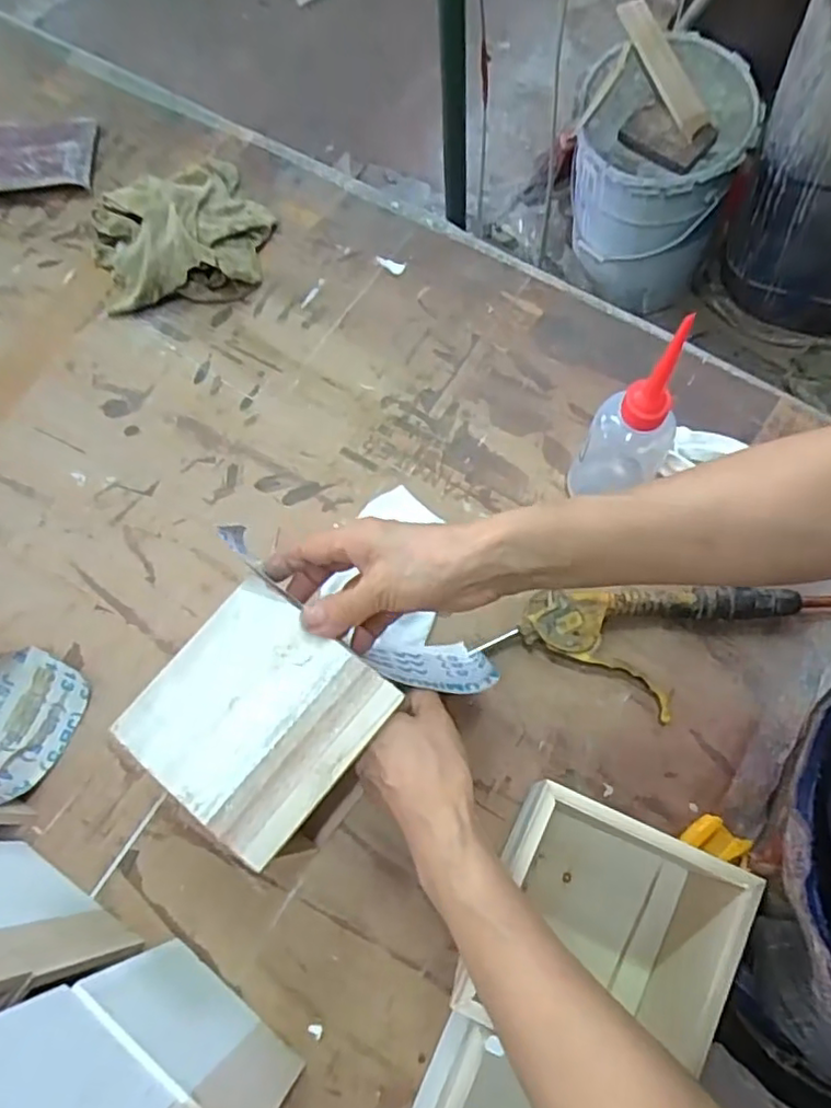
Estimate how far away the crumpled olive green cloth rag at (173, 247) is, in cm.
59.2
